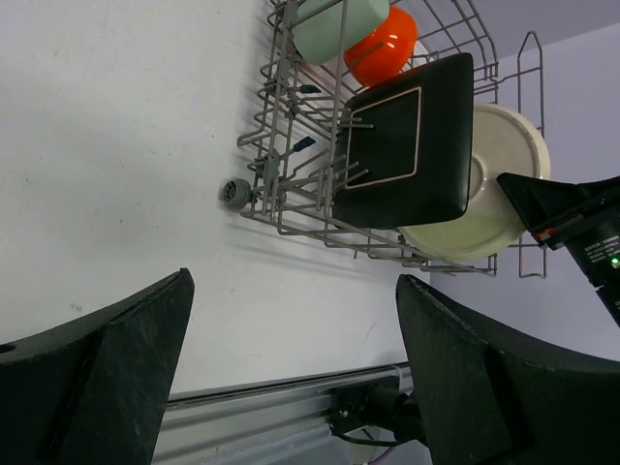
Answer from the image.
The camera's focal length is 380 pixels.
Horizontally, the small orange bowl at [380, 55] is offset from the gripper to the right.
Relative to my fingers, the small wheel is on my left.
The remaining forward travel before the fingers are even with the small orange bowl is 16.7 in.
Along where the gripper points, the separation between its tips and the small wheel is 8.4 in.
